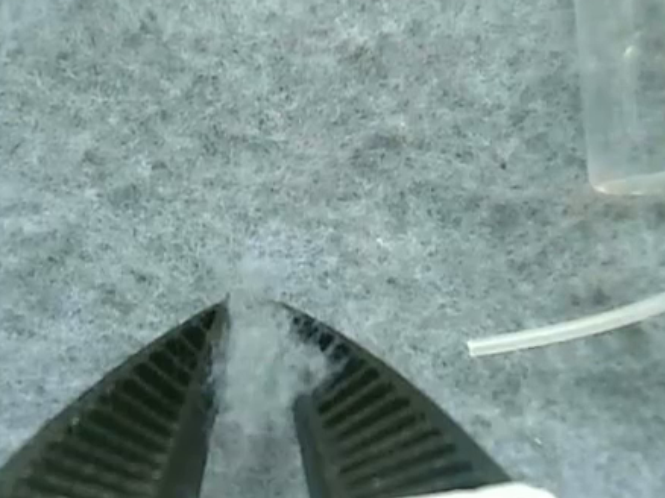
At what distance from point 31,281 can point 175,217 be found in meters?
0.031

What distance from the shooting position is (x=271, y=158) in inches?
5.27

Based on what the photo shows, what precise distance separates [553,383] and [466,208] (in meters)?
0.037

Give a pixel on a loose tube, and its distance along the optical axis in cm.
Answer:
(615, 319), 13.6 cm

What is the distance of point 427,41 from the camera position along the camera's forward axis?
13.6 cm

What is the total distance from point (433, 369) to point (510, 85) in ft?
0.188

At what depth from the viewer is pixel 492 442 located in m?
0.135

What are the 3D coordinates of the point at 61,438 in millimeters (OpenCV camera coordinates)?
(-37, 26, 92)

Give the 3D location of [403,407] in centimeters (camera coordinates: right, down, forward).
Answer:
(1.0, 2.3, 10.4)

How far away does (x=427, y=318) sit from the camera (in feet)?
0.442

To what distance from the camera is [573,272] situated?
0.136m

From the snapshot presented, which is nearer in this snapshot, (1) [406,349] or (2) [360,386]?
(2) [360,386]

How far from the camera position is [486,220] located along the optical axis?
5.34 inches

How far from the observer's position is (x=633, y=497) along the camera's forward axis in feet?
0.446

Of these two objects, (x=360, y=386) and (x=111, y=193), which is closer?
(x=360, y=386)

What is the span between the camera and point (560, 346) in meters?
0.136

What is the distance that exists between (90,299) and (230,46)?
0.188 ft
